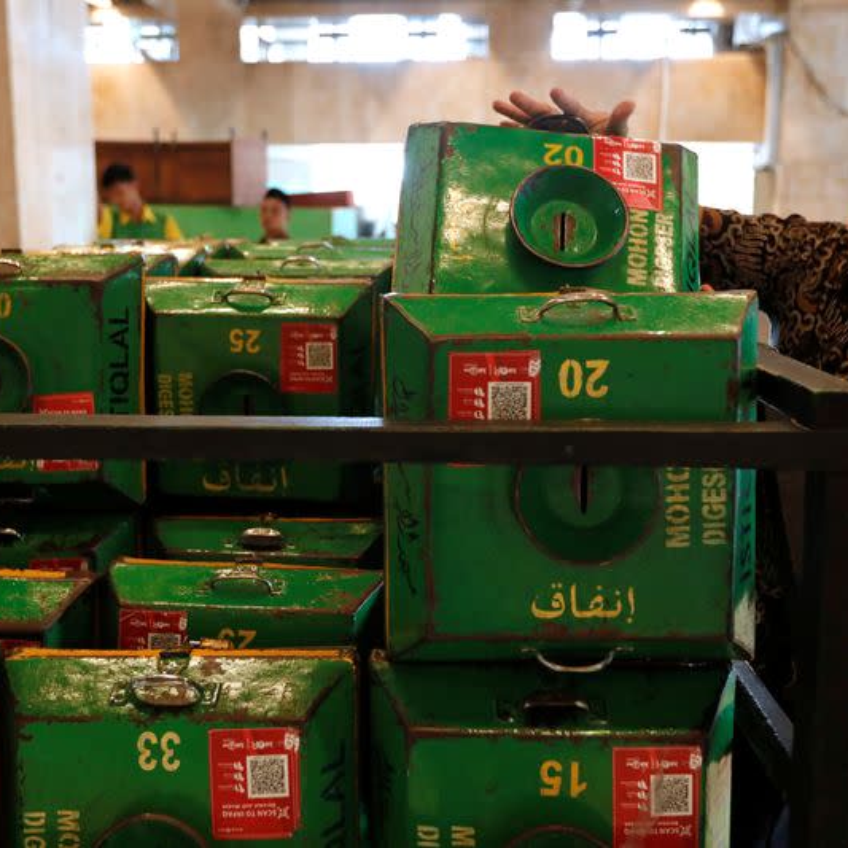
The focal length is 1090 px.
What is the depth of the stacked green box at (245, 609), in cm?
144.2
